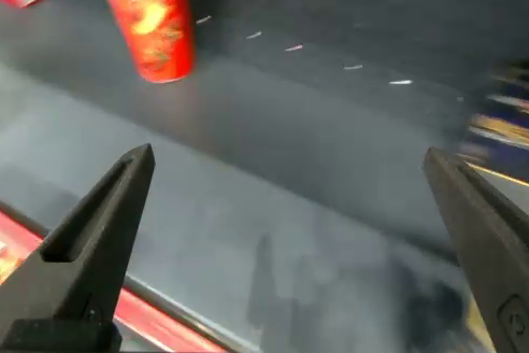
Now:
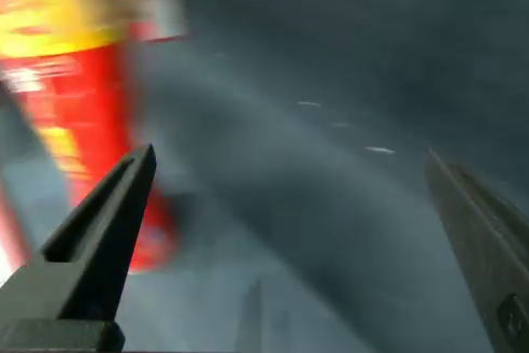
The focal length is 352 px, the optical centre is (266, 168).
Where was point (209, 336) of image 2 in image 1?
[169, 217]
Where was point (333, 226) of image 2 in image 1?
[239, 116]
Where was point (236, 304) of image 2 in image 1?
[181, 191]
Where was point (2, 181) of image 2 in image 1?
out of view
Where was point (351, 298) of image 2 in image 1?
[263, 161]
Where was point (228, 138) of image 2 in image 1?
[132, 73]
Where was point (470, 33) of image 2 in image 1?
out of view
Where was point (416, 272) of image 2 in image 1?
[305, 129]
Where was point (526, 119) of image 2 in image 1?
out of view
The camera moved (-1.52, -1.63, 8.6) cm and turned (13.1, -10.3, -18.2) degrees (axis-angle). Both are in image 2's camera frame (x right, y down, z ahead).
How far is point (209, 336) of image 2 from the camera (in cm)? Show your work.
Same point in image 1: (169, 217)
Lens distortion: small
Corrected for the turn = (169, 217) rotated by (-13.1, 10.3, 18.2) degrees = (207, 274)
Disparity in y = 274 − 336 = -62 px
Pixels from centre = 274 − 168 = 106 px
Depth = (focal length × move down − pixels from centre × move ahead) ÷ disparity = (352 × (-1.63) − 106 × 8.6) ÷ (-62) = (-573.76 − 911.6) ÷ (-62) = -1485.36 ÷ (-62) = 24.0 cm
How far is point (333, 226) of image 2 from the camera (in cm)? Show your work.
Same point in image 1: (239, 116)
Lens distortion: small
Corrected for the turn = (239, 116) rotated by (-13.1, 10.3, 18.2) degrees = (306, 200)
Disparity in x = 306 − 333 = -27 px
Pixels from centre = 306 − 266 = 40 px
Depth = (focal length × move right − pixels from centre × move ahead) ÷ disparity = (352 × (-1.52) − 40 × 8.6) ÷ (-27) = (-535.04 − 344) ÷ (-27) = -879.04 ÷ (-27) = 32.6 cm
